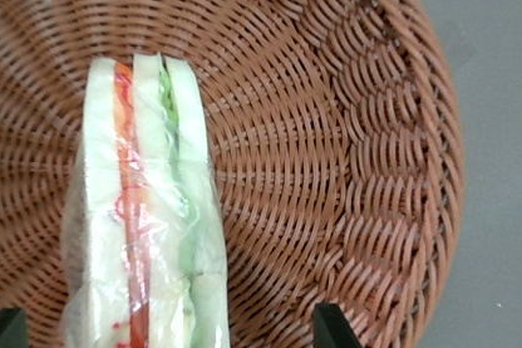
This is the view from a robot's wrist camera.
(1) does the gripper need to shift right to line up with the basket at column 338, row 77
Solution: Yes
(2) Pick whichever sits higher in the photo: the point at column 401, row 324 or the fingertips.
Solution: The fingertips
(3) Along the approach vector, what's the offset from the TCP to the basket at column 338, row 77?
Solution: 89 millimetres
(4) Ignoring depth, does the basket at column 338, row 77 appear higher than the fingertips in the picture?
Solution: Yes
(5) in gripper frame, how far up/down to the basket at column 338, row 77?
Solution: 67 millimetres up
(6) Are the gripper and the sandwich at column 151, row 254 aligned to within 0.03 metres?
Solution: Yes
